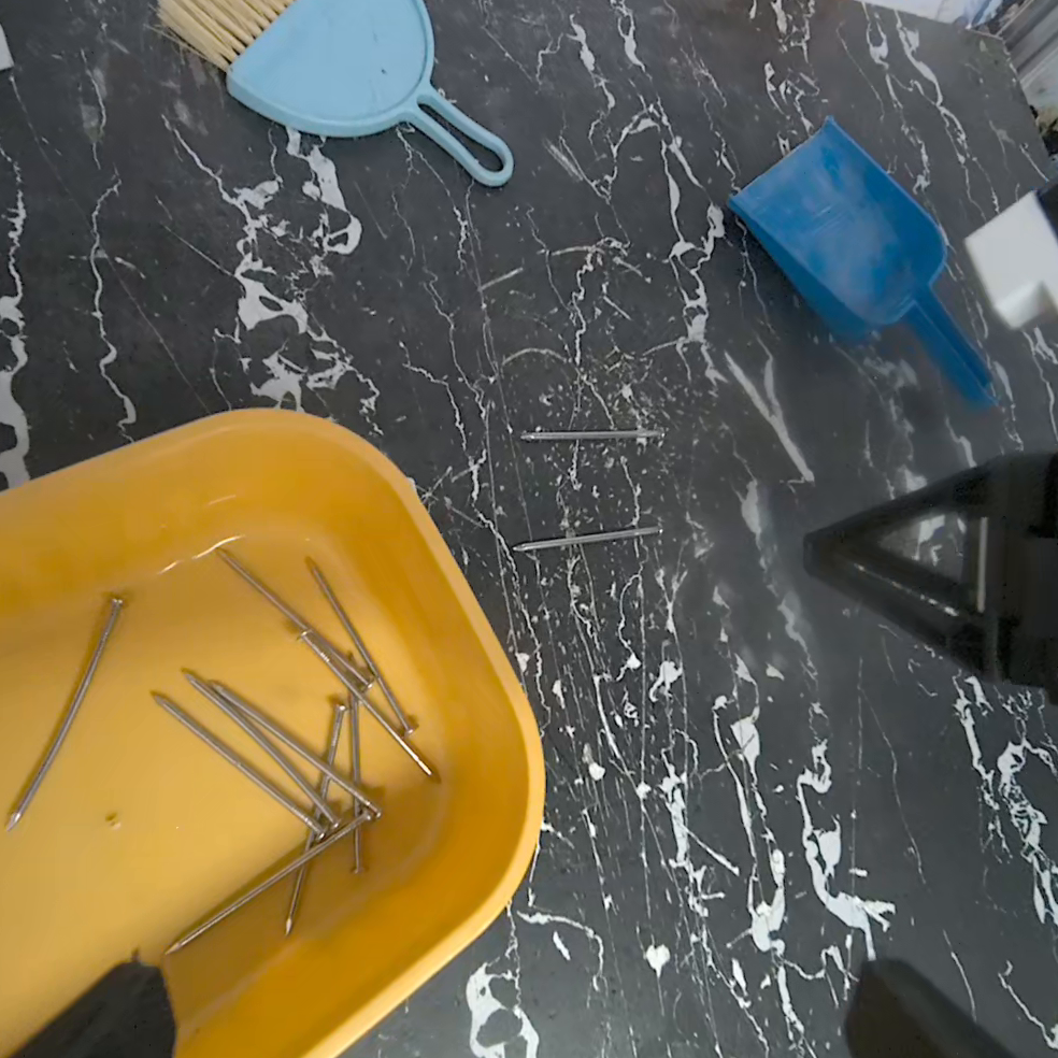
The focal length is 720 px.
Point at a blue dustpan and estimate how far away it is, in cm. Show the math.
Position in the image: (856, 242)
Endpoints: (782, 160), (993, 401)
Span in the image = √((993 − 782)² + (401 − 160)²) = 320 px
True span ≈ 18.1 cm
Distance from the camera = focal length × true span / span in the image = 720 × 18.1 / 320 = 40.7 cm
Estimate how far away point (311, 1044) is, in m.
0.19
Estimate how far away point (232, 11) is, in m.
0.32
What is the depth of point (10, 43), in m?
0.29
